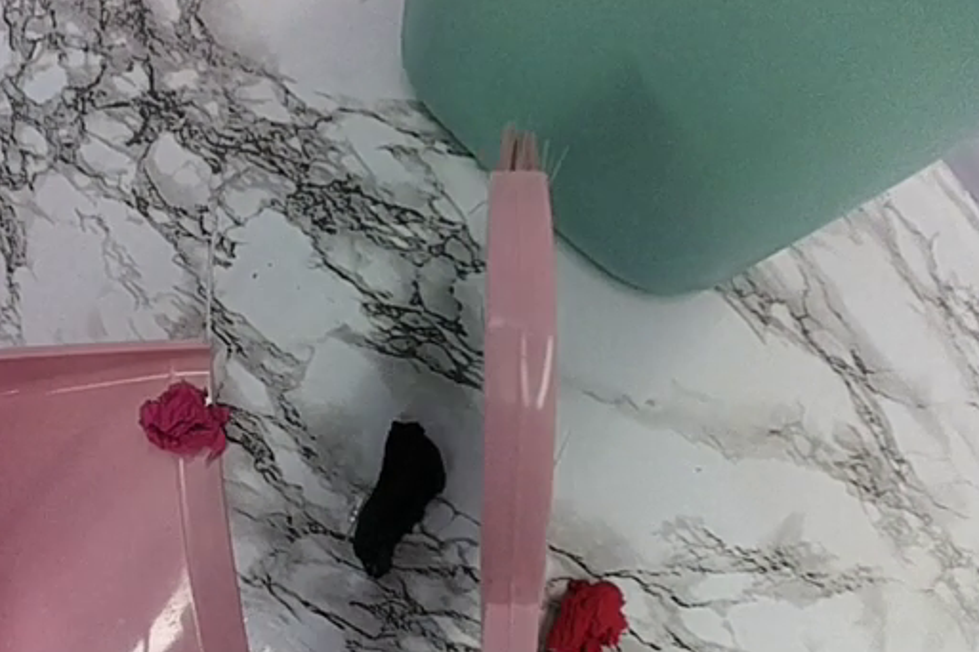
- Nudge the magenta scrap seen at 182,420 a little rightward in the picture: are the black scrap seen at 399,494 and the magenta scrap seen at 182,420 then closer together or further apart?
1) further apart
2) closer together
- 2
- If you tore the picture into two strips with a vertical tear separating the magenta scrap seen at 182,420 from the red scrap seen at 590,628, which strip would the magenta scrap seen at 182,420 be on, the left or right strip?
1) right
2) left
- 2
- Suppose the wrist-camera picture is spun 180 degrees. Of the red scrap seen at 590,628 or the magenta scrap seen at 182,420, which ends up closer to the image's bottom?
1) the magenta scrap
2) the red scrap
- 1
